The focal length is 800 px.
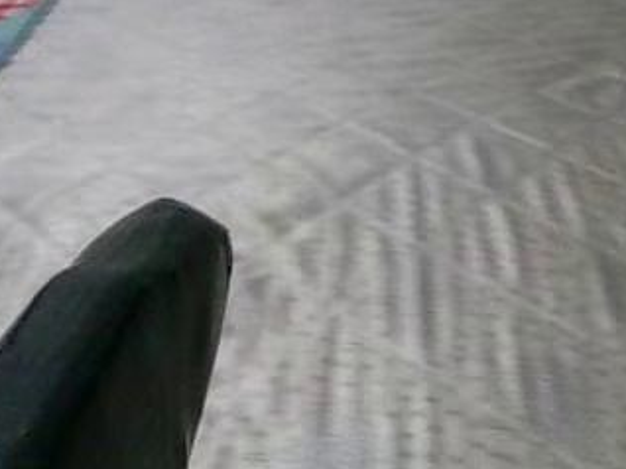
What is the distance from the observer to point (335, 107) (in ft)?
2.76

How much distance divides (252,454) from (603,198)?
382mm

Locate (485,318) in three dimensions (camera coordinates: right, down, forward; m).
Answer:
(0.130, 0.063, 0.593)

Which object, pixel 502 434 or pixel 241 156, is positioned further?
pixel 241 156

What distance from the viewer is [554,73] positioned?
0.87 meters

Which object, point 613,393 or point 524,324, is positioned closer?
point 613,393

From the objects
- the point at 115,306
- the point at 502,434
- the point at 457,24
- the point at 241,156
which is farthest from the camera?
the point at 457,24

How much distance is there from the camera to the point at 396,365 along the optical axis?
1.857 ft

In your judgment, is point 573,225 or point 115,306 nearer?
point 115,306

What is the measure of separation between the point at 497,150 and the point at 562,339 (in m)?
0.25

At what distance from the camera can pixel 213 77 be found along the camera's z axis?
3.001ft

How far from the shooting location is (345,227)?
691mm

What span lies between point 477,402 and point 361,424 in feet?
0.26

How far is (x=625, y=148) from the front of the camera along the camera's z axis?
748 millimetres

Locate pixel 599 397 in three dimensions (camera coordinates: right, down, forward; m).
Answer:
(0.194, 0.111, 0.526)

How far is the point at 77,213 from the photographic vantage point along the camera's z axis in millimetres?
742

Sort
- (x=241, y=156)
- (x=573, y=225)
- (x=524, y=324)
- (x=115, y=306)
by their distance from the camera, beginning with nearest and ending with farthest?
(x=115, y=306) < (x=524, y=324) < (x=573, y=225) < (x=241, y=156)

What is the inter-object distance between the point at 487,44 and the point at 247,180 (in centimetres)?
36.4

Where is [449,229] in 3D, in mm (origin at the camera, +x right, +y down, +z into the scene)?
(117, -4, 676)

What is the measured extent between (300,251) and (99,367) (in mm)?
603

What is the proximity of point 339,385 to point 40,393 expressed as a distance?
503 mm

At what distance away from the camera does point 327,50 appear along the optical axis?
0.95 metres

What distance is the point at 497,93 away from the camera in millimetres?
845
